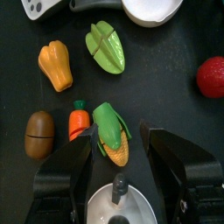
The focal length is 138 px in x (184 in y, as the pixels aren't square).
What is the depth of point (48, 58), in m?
0.205
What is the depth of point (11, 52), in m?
0.262
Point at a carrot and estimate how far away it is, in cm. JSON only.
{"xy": [79, 121], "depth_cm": 20.5}
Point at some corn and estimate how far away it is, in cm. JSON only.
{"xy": [112, 135], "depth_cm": 19.9}
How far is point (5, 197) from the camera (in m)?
0.230
